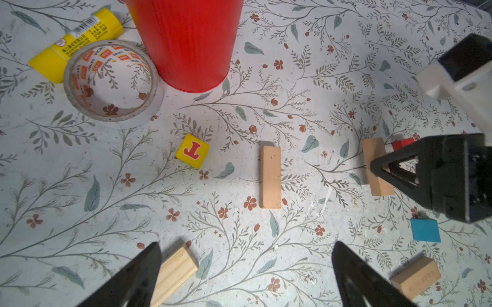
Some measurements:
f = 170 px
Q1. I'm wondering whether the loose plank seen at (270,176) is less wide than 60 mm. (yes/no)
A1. Yes

